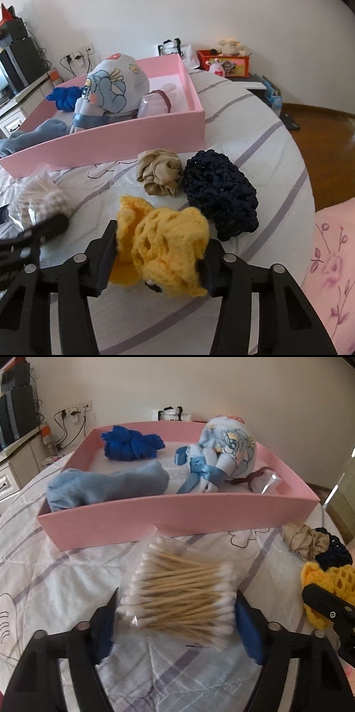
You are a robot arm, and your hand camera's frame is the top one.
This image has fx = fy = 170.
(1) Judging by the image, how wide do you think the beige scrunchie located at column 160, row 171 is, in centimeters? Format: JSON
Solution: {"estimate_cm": 3.4}
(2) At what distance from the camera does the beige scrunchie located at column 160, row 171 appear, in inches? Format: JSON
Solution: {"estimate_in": 4.3}
